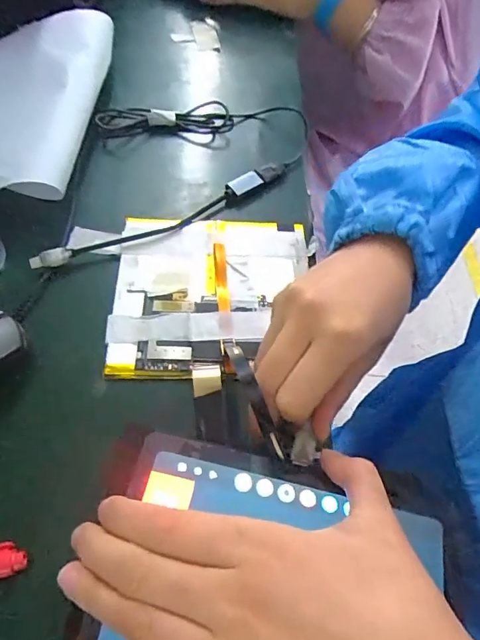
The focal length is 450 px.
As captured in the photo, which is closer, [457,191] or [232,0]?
[457,191]

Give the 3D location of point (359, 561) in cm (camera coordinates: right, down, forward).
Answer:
(4.3, 8.7, 16.0)

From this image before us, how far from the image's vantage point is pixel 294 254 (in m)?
0.317

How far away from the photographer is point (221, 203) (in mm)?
336

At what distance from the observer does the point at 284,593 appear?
0.150 m

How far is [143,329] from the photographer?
10.69 inches

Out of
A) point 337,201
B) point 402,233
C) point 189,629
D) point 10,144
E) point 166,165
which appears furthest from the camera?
point 166,165

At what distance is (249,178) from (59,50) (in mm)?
194

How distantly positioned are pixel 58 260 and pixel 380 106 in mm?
415

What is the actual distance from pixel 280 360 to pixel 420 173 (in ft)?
0.443

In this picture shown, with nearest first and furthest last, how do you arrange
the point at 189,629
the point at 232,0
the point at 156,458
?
the point at 189,629, the point at 156,458, the point at 232,0

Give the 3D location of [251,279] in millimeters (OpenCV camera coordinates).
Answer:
(8, -27, 298)

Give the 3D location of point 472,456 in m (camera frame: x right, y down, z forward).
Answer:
(0.117, 0.068, 0.224)

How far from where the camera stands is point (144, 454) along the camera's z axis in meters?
0.213

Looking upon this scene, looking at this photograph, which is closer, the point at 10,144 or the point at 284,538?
the point at 284,538

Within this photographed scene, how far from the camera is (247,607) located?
0.149 m

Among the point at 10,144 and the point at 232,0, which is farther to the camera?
the point at 232,0

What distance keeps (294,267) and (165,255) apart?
0.089 metres

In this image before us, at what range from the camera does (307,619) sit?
0.145 metres

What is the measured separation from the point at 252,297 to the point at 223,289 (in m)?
0.020

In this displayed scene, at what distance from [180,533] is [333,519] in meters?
0.073

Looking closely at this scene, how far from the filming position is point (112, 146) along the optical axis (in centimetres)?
37.0

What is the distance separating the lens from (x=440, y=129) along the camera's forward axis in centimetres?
29.3
